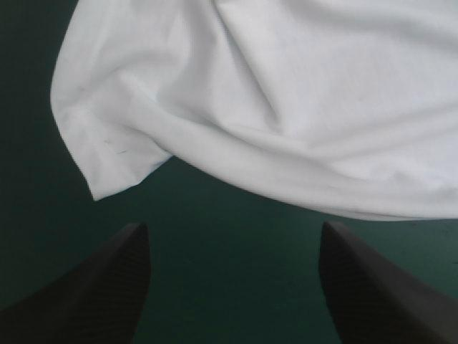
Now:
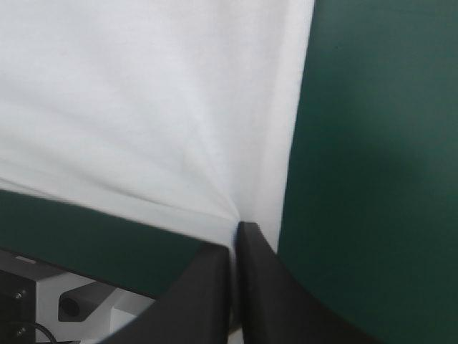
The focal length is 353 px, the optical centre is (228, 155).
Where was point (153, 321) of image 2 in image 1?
on the gripper
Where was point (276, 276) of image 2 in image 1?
on the gripper
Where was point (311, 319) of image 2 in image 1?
on the gripper
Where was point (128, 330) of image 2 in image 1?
on the gripper
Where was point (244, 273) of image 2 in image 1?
on the gripper
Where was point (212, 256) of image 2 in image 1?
on the gripper
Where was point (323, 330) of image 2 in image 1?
on the gripper
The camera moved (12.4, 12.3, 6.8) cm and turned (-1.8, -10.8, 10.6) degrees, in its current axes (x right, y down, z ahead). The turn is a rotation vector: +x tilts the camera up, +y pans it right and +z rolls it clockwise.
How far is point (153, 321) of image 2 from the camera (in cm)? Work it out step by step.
Match in image 1: it moves with the camera, so can't triangulate
Depth by eye ~ 6.6 cm
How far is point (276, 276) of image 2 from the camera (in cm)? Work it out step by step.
Match in image 1: it moves with the camera, so can't triangulate
Depth by eye ~ 8.4 cm
